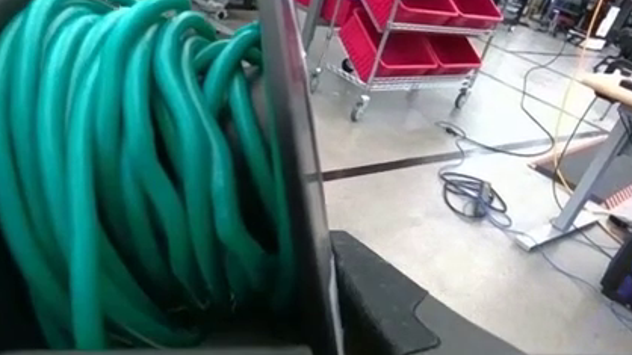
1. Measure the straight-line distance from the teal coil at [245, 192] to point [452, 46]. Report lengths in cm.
The teal coil at [245, 192] and point [452, 46] are 358.9 cm apart.
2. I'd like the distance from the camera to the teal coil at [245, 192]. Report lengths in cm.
In camera coordinates, the teal coil at [245, 192] has a depth of 8.3 cm.
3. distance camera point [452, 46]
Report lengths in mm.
The camera sees point [452, 46] at a depth of 3423 mm.
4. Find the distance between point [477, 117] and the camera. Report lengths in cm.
The distance from the camera to point [477, 117] is 364.3 cm.
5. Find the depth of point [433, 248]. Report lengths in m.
The estimated depth of point [433, 248] from the camera is 2.035 m.
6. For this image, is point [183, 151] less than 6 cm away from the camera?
No
